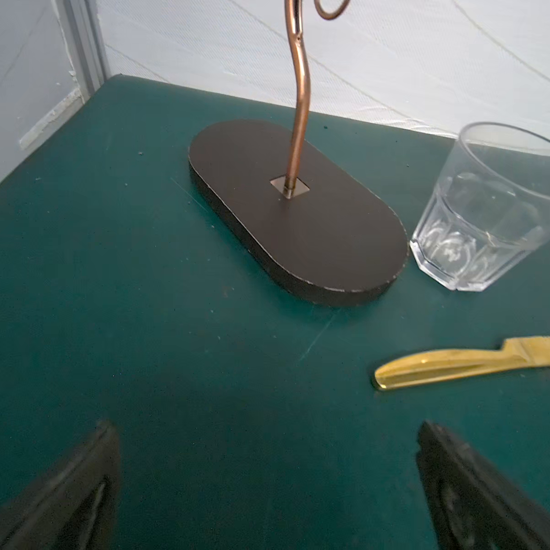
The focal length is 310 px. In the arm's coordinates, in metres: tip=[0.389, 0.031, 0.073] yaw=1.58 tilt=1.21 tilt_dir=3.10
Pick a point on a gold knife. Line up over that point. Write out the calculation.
Gold knife: pixel (514, 362)
Where the gripper would land: (258, 484)
Offset right in the image ≈ 0.164 m
Offset up in the image ≈ 0.064 m
Image right, in the arm's axes = (cos(yaw), sin(yaw)) = (cos(1.58), sin(1.58)) = (-0.009, 1.000)
Image up, in the arm's axes = (-sin(yaw), cos(yaw)) = (-1.000, -0.009)
Move = offset right × image right + offset up × image up = 0.164 × (-0.009, 1.000) + 0.064 × (-1.000, -0.009) = (-0.065, 0.163) m
Target = tip + move = (0.389, 0.031) + (-0.065, 0.163) = (0.324, 0.194) m
Distance to move = √((-0.065)² + 0.163²) = 0.175 m
Lined up already (within 0.02 m)? 0.175 ≥ 0.02, so no
